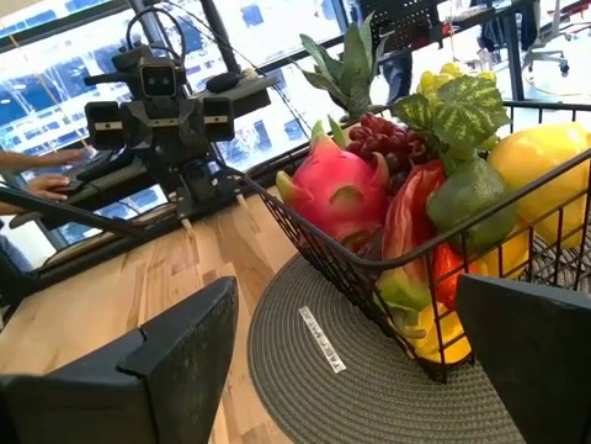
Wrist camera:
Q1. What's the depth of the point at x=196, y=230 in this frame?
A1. 71.3 cm

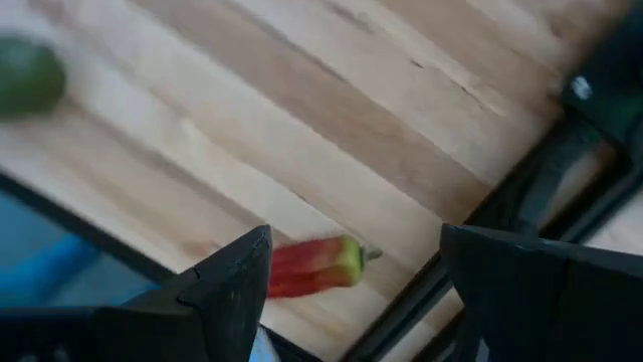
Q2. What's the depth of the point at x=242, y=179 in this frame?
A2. 27.0 cm

